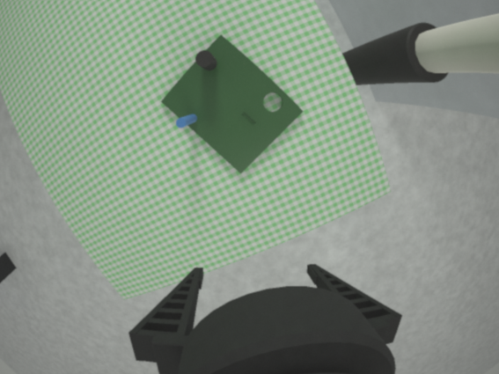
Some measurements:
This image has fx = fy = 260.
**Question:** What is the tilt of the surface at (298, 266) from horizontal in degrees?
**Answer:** 0

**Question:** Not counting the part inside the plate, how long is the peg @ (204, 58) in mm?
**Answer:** 42

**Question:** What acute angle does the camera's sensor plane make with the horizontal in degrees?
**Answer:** 19

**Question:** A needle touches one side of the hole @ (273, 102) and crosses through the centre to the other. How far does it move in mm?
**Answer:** 25

